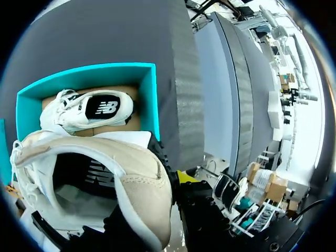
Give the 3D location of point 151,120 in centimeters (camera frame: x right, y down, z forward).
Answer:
(-3.1, -1.7, 21.4)

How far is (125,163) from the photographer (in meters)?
0.07

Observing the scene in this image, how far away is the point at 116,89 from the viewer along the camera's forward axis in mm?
280

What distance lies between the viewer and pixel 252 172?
4.806 ft

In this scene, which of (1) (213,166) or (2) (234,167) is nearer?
(2) (234,167)

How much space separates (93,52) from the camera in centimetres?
23.2

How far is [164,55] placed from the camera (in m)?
0.33

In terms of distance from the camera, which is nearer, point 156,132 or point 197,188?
point 197,188

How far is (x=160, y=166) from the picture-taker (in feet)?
0.28

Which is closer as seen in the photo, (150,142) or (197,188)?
(197,188)

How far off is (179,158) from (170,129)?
11.6 centimetres

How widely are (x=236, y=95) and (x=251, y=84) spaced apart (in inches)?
10.80

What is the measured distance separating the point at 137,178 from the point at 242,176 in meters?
1.09

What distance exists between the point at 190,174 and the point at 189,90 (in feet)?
4.30

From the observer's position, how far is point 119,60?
0.27 meters

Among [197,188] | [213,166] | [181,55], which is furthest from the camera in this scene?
[213,166]

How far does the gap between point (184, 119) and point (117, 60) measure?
0.996 ft

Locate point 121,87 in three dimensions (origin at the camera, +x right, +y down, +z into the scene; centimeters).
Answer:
(-13.3, -11.9, 28.6)

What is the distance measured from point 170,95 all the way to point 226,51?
0.56 m

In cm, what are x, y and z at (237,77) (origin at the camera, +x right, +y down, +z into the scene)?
(43.1, -31.2, 52.9)

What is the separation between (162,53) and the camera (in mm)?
327

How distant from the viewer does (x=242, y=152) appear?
0.62m

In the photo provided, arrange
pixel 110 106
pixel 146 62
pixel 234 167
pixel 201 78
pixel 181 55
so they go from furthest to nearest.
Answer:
1. pixel 234 167
2. pixel 201 78
3. pixel 181 55
4. pixel 146 62
5. pixel 110 106
